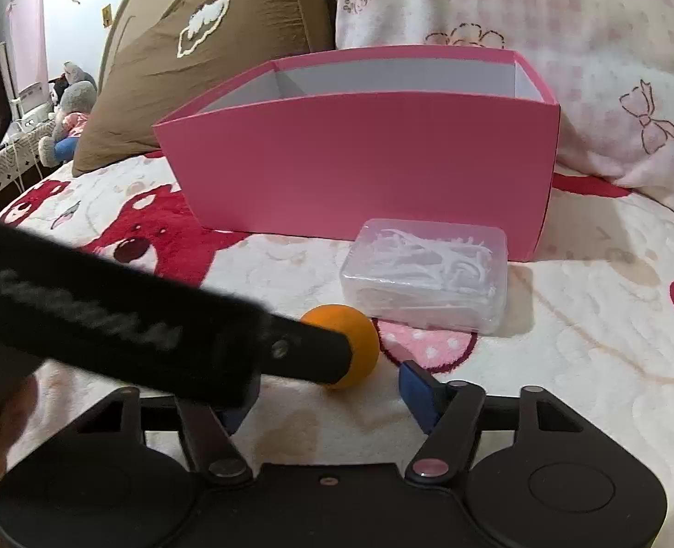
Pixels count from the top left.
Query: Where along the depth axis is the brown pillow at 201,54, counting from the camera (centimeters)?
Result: 44.2 centimeters
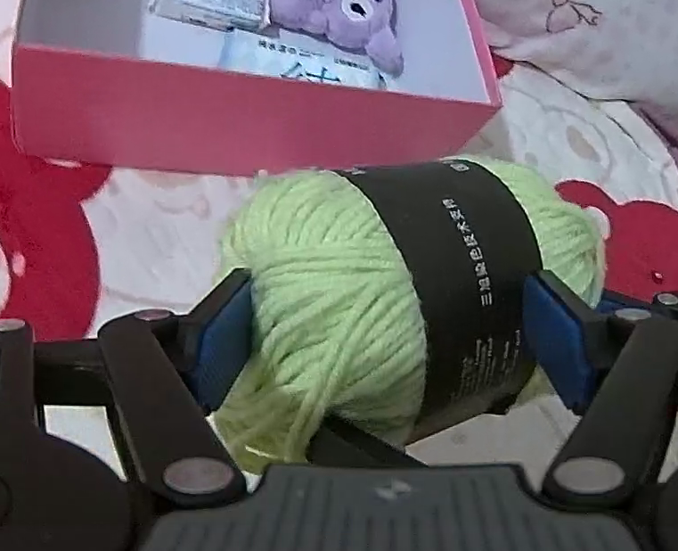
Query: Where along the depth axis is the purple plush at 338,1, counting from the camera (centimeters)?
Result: 47.3 centimeters
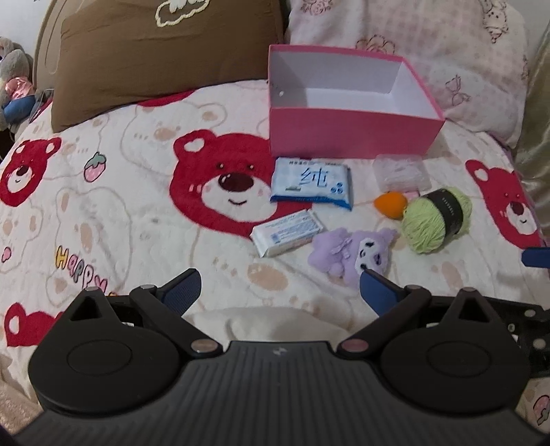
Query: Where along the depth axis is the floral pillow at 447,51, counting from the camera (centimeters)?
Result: 39.5 centimeters
